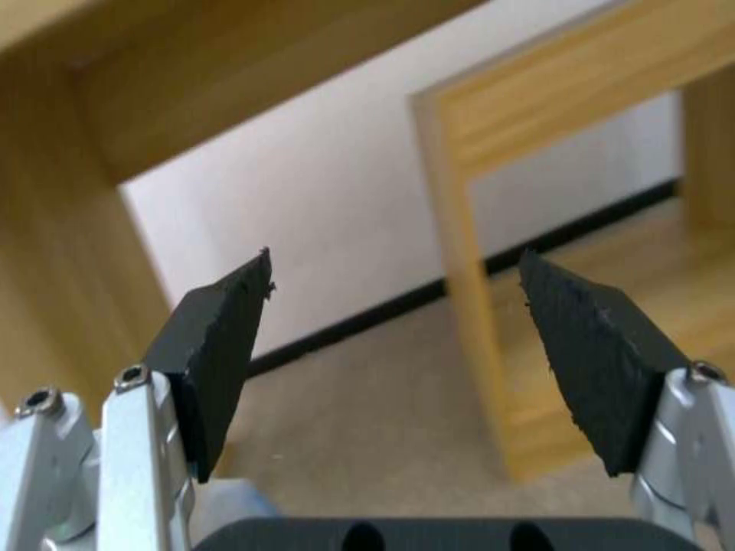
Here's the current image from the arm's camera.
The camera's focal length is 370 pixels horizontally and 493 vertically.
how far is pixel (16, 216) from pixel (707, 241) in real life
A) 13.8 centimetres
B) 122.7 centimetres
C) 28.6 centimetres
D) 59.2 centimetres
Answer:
B
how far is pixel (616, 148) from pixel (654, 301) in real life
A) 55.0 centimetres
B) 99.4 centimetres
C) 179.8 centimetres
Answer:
A
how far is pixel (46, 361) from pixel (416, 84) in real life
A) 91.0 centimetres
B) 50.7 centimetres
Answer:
A
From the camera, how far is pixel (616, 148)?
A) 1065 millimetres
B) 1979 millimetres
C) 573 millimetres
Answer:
A
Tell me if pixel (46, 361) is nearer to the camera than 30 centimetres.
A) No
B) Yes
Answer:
A
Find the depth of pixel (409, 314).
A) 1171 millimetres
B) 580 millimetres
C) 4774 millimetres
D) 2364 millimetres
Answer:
A
